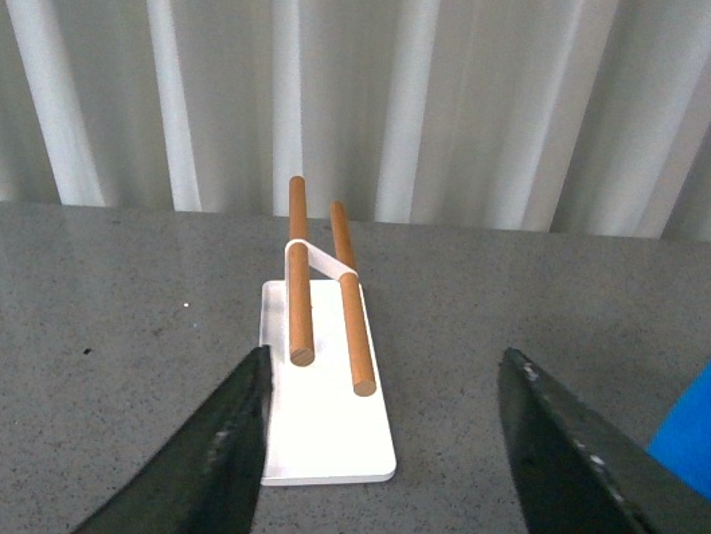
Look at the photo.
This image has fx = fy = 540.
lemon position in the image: not in frame
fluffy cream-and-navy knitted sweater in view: no
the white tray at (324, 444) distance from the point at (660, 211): 58.0 cm
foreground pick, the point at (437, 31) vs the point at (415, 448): the point at (415, 448)
